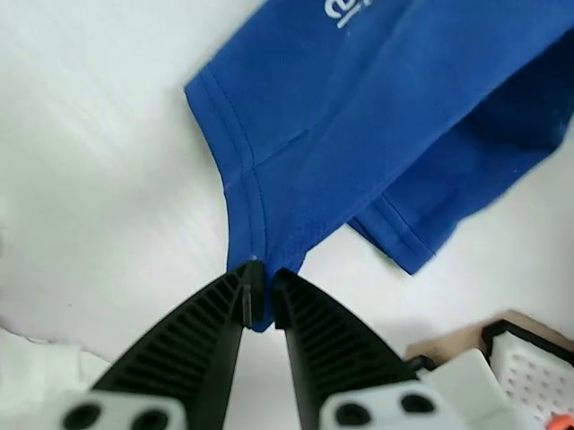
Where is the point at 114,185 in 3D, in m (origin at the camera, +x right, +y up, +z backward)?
(-0.101, 0.017, -0.239)

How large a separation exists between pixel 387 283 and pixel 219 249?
0.343 feet

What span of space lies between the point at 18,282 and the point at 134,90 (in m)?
0.153

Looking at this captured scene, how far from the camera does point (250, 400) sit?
285 mm

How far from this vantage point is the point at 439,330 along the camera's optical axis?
255 millimetres

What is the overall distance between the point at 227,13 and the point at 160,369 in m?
0.180

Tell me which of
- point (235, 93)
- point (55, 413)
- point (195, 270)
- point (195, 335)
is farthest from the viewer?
point (195, 270)

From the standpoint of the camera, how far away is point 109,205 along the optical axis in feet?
0.798

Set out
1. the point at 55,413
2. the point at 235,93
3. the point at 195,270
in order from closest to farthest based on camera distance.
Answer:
the point at 55,413 < the point at 235,93 < the point at 195,270

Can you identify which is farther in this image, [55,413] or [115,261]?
[115,261]

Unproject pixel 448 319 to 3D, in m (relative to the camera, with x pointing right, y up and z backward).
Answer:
(0.101, -0.065, -0.252)

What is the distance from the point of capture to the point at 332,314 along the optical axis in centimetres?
10.4

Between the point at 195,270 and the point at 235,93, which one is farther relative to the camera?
the point at 195,270

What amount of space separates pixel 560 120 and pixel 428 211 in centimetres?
7.5

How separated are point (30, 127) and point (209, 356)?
207 mm

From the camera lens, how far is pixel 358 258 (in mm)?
242

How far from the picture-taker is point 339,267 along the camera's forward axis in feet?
0.805

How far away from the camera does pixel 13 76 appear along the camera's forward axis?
223mm

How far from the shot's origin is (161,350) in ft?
0.296

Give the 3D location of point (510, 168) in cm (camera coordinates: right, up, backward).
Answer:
(11.6, 2.4, -20.9)

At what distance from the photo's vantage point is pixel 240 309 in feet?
0.374

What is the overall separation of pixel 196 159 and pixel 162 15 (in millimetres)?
75

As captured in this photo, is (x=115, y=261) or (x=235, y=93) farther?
(x=115, y=261)
